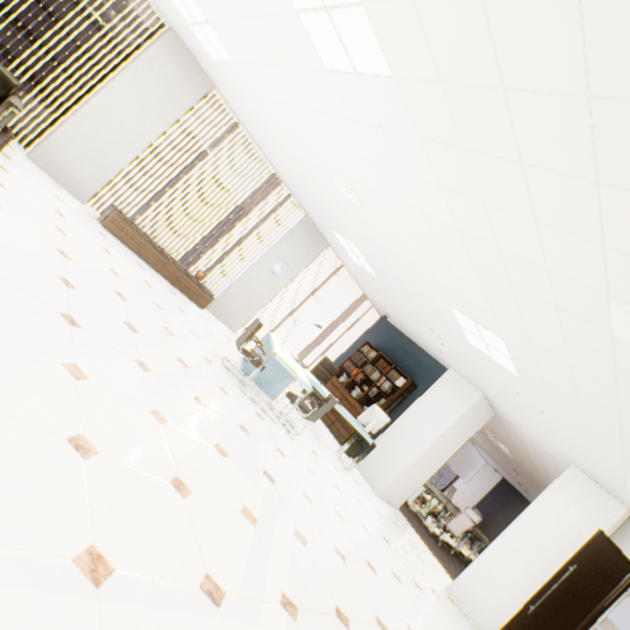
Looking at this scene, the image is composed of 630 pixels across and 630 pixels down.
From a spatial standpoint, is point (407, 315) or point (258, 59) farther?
point (407, 315)

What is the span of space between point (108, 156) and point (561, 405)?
25.6 feet

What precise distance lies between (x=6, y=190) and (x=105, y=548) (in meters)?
4.41

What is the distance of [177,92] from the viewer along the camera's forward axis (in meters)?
7.42

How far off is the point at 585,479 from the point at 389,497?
12.1 ft

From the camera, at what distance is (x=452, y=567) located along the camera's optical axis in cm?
922

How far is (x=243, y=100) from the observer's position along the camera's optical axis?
6.83 metres

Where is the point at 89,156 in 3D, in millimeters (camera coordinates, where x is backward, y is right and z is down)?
(-7273, -3627, -2557)

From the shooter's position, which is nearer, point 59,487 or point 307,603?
point 59,487

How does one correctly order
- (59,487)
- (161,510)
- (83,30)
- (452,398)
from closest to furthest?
(59,487) < (161,510) < (452,398) < (83,30)

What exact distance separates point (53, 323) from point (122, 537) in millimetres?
1851

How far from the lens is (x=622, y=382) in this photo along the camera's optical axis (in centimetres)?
367

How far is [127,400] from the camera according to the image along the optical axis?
10.8ft

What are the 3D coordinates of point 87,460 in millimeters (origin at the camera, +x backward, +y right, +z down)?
(-2394, -1221, 788)

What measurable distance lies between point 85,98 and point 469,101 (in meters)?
6.90

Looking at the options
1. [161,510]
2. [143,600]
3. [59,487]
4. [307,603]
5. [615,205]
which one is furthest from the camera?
[307,603]

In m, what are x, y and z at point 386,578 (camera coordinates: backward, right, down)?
(-4.97, 0.84, 3.07)

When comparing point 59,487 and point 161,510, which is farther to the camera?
point 161,510

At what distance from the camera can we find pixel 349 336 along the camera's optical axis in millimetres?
12387

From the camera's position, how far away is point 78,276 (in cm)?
457

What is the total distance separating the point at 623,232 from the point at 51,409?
132 inches

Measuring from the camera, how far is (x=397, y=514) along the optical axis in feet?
29.2

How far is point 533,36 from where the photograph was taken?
1962 mm
